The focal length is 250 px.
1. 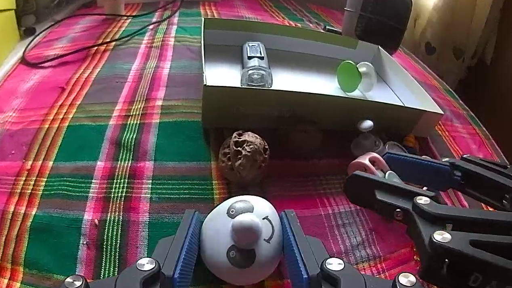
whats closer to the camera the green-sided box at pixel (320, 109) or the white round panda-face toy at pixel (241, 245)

The white round panda-face toy.

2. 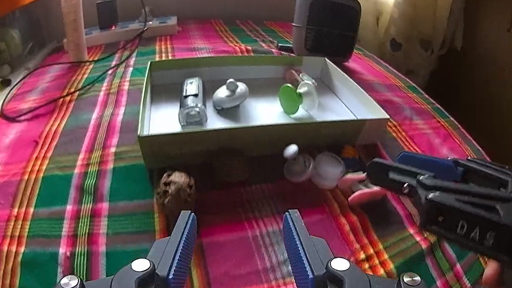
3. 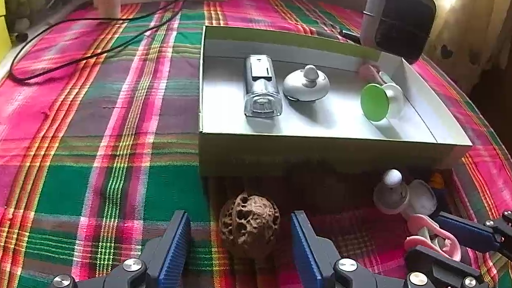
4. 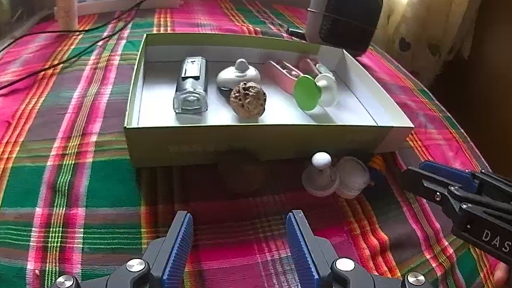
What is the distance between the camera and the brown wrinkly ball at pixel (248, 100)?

18.5 cm.

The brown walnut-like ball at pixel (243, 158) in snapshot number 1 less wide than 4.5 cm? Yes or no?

Yes.

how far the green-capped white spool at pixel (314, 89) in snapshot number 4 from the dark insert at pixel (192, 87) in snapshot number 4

10.5 cm.

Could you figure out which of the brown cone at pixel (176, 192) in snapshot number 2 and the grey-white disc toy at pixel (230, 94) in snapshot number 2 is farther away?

The grey-white disc toy.

